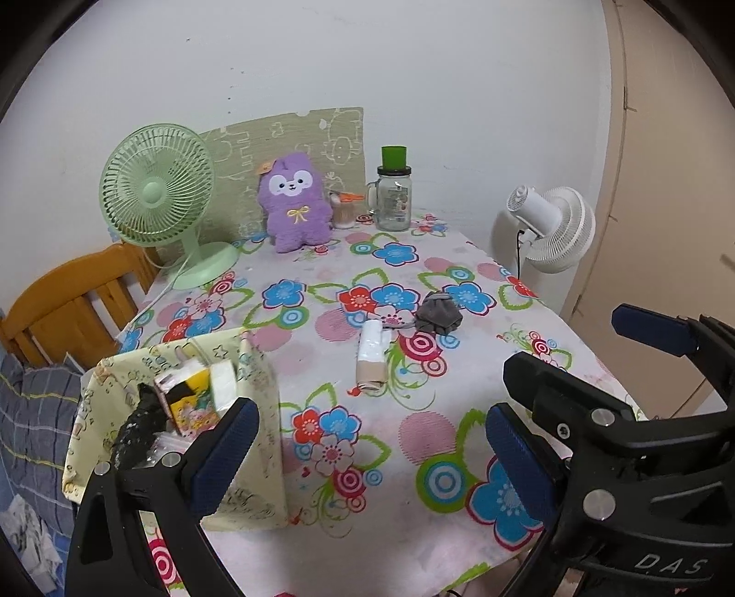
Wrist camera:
In three-dimensional space, how far apart are the point at (601, 407) and the point at (433, 275)?
Answer: 42.2 cm
Is it more than 40 cm from the camera to the point at (317, 480)?
Answer: no
Is it the point at (211, 434) or the point at (184, 472) that's farther from the camera?
Answer: the point at (211, 434)
I'm trying to tell which is farther from the camera, the point at (601, 407) or the point at (136, 274).
Answer: the point at (136, 274)
